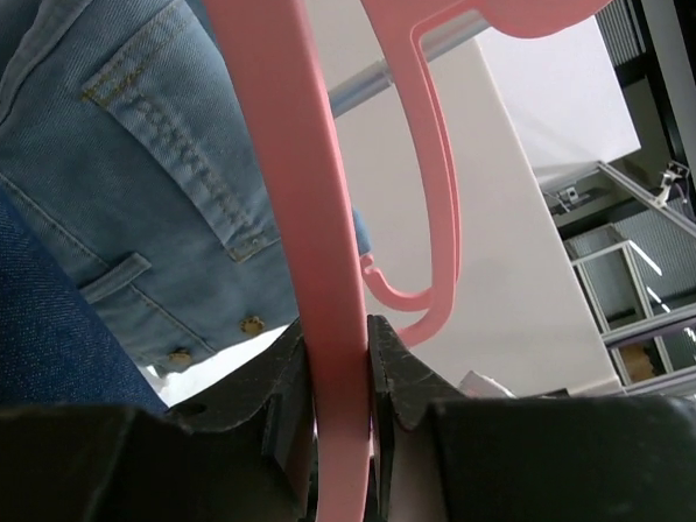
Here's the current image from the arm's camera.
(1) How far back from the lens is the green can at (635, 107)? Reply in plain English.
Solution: I can't see the green can here.
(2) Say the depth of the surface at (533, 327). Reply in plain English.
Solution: From where the picture was taken, the surface at (533, 327) is about 93.6 cm away.
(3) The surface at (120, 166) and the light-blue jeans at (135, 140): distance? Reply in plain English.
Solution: The light-blue jeans at (135, 140) lies at a distance from the surface at (120, 166) of about 1.6 cm.
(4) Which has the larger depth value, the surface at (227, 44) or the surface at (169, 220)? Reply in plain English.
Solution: For the surface at (227, 44) versus the surface at (169, 220), the deeper object is the surface at (169, 220).
